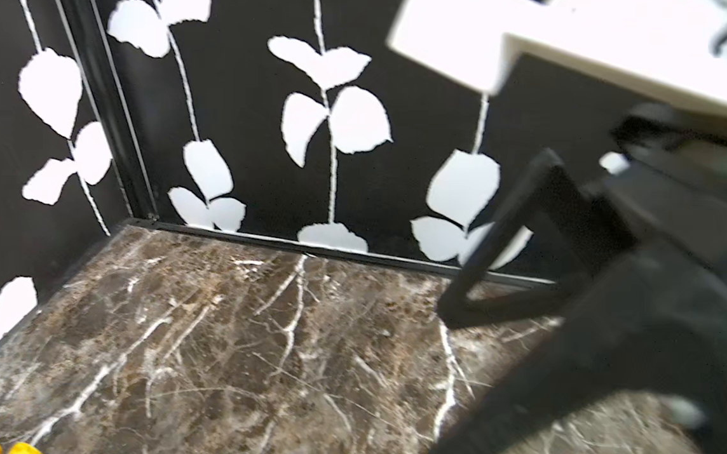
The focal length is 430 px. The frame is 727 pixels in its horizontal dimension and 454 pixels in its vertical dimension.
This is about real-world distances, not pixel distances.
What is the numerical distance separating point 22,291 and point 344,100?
0.47 meters

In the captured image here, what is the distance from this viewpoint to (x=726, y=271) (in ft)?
0.25

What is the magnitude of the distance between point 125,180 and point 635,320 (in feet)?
2.34

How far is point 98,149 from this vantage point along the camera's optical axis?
1.925 ft

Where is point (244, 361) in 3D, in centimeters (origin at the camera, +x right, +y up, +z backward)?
(-12.2, -12.9, -41.4)

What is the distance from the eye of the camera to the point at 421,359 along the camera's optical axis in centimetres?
43.1

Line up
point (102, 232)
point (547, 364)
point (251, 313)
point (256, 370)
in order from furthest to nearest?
point (102, 232), point (251, 313), point (256, 370), point (547, 364)

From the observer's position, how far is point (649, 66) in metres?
0.11

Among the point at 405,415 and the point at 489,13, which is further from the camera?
the point at 405,415

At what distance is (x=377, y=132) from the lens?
55.3 centimetres

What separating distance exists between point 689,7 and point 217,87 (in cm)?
53.3

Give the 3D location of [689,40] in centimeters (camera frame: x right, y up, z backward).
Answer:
(7.1, 3.8, -11.7)

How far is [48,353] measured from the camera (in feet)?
1.33

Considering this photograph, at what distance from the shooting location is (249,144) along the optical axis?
1.955 feet

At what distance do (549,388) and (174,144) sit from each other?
64.0 cm

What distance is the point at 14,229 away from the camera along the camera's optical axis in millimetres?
457

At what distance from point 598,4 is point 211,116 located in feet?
1.80

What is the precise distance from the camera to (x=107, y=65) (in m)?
0.56

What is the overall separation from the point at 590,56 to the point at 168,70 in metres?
0.58

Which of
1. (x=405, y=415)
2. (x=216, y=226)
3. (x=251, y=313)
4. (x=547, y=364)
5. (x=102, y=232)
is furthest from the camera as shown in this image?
(x=216, y=226)

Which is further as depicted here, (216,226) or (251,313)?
(216,226)

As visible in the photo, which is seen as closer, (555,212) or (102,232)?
(555,212)

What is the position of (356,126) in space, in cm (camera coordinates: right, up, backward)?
(-1.4, 11.5, -55.4)
